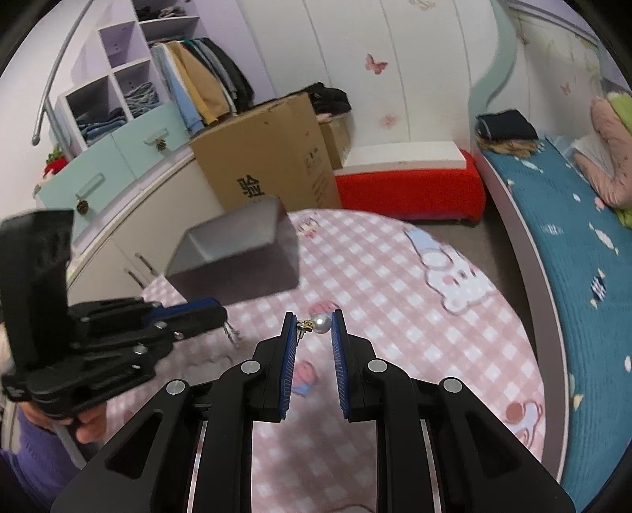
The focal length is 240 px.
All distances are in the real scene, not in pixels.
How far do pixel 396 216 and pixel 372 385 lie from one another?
1290 mm

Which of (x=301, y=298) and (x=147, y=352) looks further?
(x=301, y=298)

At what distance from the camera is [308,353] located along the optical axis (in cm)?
20.3

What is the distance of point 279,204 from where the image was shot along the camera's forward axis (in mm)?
270

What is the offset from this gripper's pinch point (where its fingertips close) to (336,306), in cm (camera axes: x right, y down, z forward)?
(2.3, 0.5, 10.1)

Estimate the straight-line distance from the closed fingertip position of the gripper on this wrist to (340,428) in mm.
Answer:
89

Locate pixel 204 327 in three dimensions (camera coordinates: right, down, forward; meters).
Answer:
(-0.071, 0.043, 0.148)

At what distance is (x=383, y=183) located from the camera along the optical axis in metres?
1.127

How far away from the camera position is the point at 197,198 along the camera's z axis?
0.953 metres

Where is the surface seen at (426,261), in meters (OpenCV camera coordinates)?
(0.118, -0.002, 0.233)

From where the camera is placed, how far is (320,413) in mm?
162

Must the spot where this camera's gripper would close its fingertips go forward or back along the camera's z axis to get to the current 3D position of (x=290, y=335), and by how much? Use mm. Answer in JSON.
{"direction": "back", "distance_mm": 28}

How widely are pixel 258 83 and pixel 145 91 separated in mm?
670

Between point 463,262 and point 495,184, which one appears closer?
point 463,262

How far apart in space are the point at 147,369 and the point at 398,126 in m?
1.514

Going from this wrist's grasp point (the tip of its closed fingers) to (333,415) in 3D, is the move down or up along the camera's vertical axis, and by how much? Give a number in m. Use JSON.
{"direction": "down", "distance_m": 0.078}

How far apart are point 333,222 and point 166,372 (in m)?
0.286

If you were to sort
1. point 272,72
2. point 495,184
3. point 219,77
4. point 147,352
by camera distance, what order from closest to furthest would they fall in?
point 147,352
point 495,184
point 219,77
point 272,72

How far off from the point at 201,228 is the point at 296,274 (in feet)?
0.503

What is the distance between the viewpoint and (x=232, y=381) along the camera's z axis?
0.230 feet

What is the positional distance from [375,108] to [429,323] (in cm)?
137.7

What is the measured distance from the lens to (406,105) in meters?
1.086

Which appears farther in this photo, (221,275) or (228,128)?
(228,128)

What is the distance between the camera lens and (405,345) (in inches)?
7.11

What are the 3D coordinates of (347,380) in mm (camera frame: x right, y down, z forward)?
(12, 39, 75)

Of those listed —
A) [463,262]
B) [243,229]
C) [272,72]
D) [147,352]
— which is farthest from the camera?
[272,72]

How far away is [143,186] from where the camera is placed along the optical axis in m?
0.800
